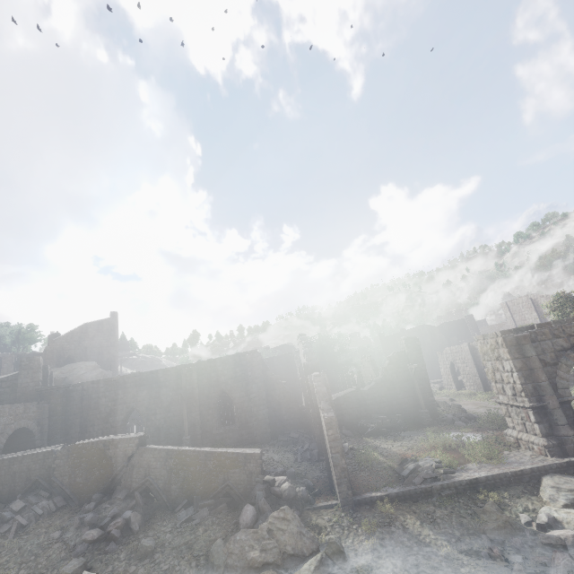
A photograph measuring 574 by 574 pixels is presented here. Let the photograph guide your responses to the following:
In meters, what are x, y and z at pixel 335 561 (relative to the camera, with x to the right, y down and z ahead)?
(1.70, 9.59, 10.01)

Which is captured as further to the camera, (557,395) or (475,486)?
(557,395)

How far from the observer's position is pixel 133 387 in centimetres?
2452

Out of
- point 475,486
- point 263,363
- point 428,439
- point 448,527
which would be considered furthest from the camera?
point 263,363

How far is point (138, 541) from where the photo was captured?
1187cm

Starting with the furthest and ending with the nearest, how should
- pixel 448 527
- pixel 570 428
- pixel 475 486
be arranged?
pixel 570 428
pixel 475 486
pixel 448 527

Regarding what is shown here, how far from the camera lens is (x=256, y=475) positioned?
45.8 feet

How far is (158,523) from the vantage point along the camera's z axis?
12.8 metres

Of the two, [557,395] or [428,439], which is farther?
[428,439]

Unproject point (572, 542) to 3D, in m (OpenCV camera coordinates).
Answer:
(9.25, 8.27, 9.30)

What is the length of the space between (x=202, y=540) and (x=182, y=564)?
3.64 ft

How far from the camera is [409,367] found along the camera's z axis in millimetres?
23625

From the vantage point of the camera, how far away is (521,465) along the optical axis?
1323 centimetres

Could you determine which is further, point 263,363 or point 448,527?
point 263,363

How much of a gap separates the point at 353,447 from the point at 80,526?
14.3 metres

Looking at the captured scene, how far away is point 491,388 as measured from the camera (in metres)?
33.3

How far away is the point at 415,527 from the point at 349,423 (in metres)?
12.9

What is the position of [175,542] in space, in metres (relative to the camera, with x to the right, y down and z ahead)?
(-4.55, 10.40, 11.70)

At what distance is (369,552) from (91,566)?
1043cm

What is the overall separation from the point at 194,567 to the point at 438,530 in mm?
9215

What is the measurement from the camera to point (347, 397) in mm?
24500

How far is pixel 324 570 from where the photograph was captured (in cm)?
964

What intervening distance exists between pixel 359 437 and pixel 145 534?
14.6 metres
